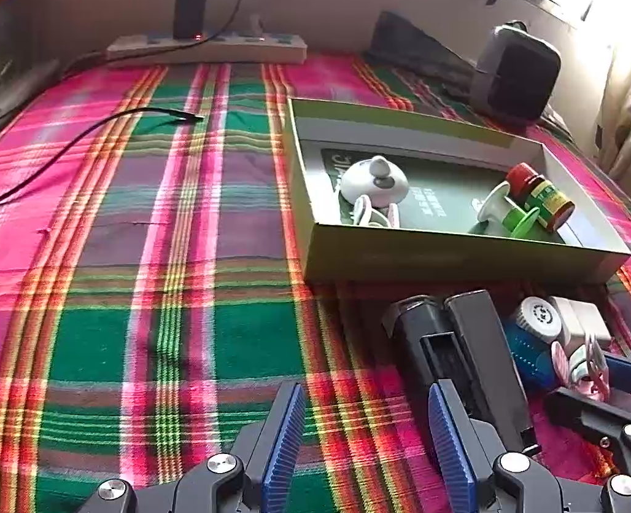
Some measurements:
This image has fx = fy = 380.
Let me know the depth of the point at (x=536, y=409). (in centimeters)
14.8cm
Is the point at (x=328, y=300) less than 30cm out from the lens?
yes
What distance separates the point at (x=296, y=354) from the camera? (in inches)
6.1in
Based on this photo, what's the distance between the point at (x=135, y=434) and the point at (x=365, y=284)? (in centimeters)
12.6cm
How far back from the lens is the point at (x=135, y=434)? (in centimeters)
11.8cm
